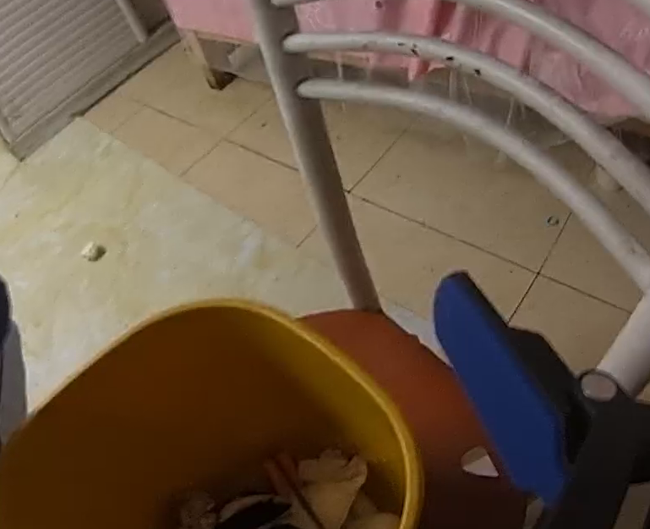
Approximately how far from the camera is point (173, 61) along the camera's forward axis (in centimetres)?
195.8

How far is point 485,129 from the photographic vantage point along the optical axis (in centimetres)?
26.5

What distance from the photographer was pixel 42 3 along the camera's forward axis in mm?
1578

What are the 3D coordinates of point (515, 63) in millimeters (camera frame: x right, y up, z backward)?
(369, 347, -876)

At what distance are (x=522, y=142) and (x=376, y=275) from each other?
0.833m

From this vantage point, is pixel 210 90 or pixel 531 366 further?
pixel 210 90

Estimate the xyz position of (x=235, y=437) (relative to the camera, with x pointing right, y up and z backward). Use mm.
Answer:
(-65, -140, -397)

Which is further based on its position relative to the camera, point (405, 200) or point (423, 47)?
point (405, 200)

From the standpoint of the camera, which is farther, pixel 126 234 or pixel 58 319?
pixel 126 234

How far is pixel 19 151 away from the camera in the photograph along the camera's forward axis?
1.788 m

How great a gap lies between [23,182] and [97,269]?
72.1cm

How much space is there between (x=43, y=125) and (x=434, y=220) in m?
1.595

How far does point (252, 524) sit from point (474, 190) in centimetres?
91.9

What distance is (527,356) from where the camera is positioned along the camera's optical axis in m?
0.091

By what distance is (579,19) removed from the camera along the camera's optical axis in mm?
789

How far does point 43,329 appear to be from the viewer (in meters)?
1.206

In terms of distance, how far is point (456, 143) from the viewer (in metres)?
1.233
